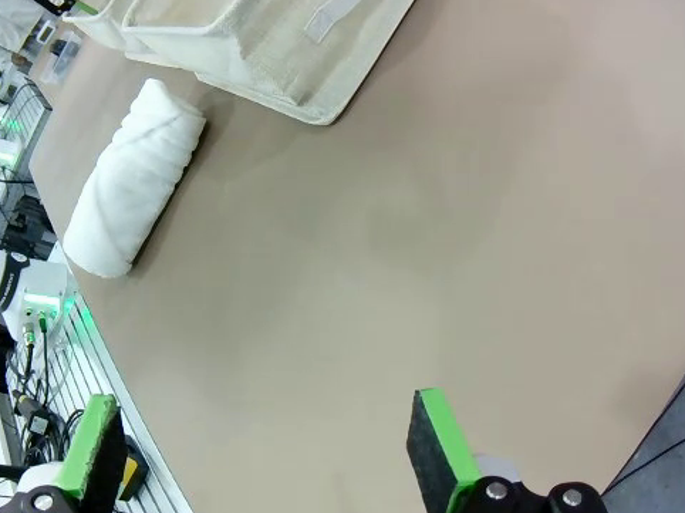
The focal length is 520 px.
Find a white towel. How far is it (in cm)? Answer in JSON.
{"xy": [134, 178], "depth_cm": 51.4}
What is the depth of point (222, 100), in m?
0.540
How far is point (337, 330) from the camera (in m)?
0.351
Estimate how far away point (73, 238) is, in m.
0.530
